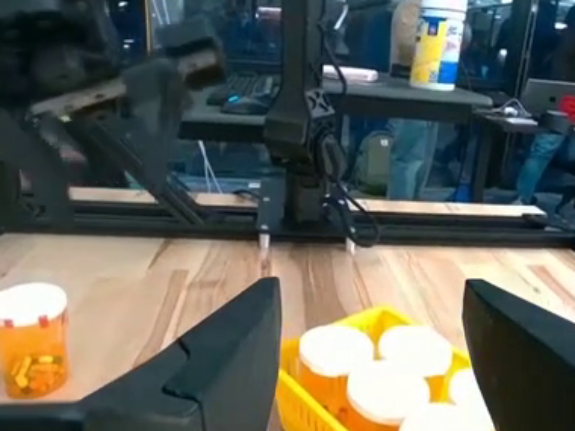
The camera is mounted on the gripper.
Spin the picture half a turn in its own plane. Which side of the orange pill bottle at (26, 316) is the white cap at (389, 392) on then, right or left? left
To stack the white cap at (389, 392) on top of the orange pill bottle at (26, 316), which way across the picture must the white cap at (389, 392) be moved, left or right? left
